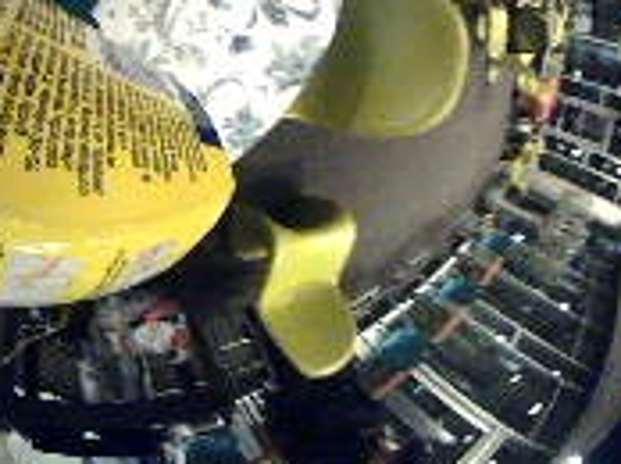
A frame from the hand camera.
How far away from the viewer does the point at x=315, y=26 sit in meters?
0.33 meters.
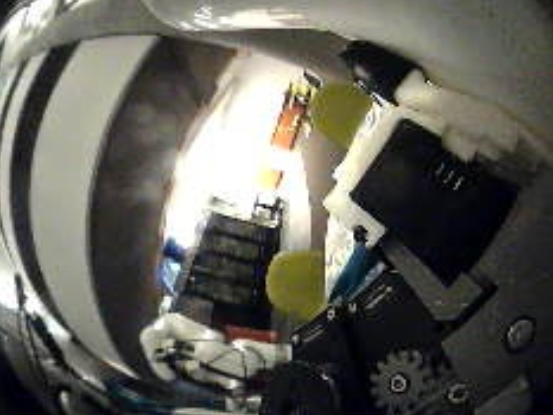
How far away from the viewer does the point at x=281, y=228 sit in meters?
4.55 meters.
